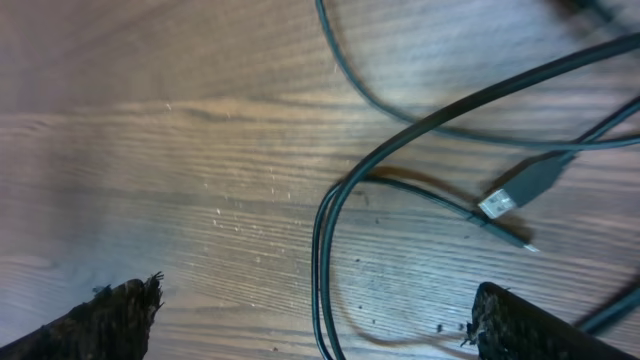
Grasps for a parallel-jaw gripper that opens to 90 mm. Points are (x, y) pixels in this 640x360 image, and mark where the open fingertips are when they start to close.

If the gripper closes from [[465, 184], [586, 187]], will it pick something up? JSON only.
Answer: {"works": false, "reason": "slips"}

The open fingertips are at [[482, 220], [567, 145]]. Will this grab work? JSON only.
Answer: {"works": false, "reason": "slips"}

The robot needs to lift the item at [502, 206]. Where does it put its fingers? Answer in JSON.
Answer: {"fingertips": [[492, 162], [542, 216]]}

